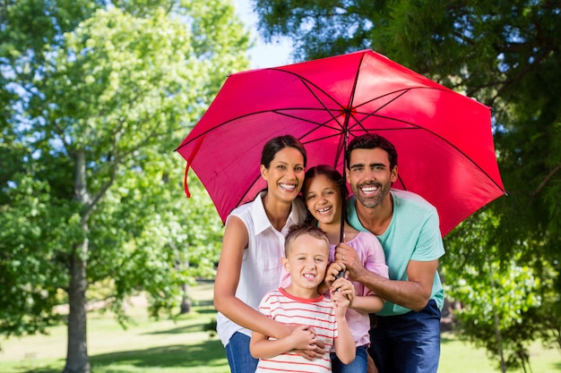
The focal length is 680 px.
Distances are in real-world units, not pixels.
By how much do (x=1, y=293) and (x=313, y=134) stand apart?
1447cm

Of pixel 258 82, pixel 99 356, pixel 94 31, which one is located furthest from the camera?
pixel 99 356

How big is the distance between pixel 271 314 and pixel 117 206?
48.4 feet

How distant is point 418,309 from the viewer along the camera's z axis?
3.24 meters

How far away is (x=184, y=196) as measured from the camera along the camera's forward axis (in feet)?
59.0

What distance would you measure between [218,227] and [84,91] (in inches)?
216

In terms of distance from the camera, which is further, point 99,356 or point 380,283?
point 99,356

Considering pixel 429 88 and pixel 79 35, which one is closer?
pixel 429 88

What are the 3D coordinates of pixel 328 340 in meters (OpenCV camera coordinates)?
(0.20, 0.65, 2.87)

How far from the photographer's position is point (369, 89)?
132 inches

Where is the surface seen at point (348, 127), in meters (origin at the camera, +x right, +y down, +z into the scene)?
(0.37, -0.32, 3.67)

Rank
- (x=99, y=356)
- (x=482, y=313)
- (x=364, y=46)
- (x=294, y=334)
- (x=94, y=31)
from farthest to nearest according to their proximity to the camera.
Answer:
(x=99, y=356), (x=94, y=31), (x=482, y=313), (x=364, y=46), (x=294, y=334)

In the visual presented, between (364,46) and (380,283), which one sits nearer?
(380,283)

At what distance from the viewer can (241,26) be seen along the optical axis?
71.9 ft

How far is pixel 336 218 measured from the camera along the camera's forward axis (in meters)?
3.24

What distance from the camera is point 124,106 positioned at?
1612cm

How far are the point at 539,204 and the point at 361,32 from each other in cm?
244

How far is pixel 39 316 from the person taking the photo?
17.2 m

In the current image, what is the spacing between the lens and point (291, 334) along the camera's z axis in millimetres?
2771

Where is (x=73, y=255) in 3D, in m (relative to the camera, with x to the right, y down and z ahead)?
(-5.19, 1.73, 16.97)

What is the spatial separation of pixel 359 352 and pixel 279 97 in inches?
52.5

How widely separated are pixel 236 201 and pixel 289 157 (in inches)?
31.3

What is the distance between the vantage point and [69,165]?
18.5 metres
